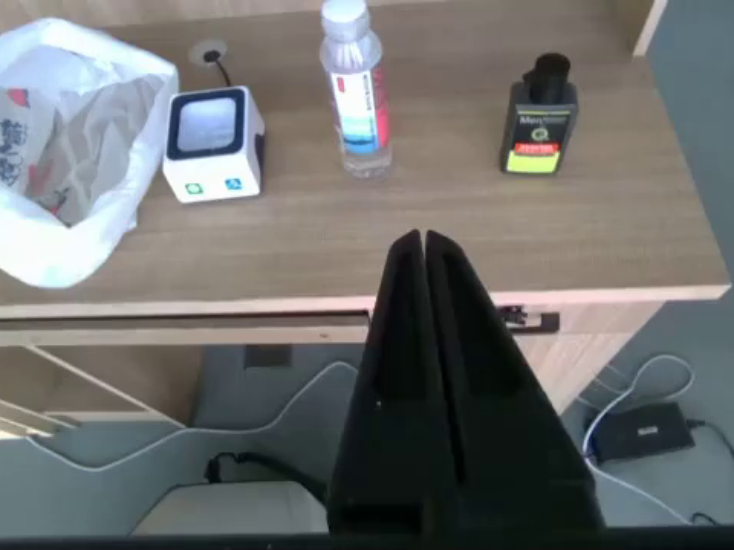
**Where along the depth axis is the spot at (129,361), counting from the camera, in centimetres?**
Its depth is about 98.5 cm.

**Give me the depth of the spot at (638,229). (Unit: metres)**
Maybe 0.510 m.

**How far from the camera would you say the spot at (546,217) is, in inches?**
Somewhere near 20.7 in.

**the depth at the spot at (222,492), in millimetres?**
911 mm from the camera.

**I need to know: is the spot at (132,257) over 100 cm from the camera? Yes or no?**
No.

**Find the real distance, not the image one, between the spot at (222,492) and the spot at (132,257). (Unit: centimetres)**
About 55.0 cm apart.

